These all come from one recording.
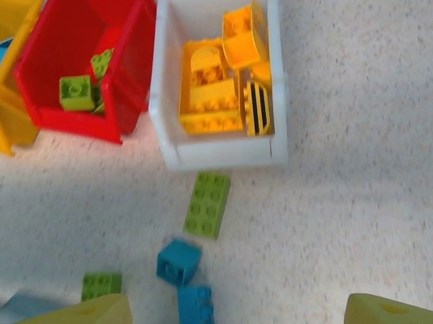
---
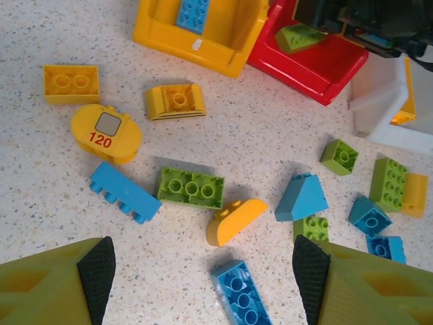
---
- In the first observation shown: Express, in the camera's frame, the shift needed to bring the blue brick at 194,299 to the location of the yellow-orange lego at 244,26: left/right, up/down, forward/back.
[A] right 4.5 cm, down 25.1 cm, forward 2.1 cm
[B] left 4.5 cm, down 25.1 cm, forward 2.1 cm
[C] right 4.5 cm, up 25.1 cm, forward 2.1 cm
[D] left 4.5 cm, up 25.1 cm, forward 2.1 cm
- [C] right 4.5 cm, up 25.1 cm, forward 2.1 cm
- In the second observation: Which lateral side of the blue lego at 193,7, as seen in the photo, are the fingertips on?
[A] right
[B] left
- [A] right
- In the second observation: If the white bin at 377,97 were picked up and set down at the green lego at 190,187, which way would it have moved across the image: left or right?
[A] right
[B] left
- [B] left
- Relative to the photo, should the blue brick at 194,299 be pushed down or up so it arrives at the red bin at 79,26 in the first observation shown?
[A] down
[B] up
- [B] up
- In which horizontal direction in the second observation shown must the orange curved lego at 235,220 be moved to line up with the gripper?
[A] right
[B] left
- [B] left
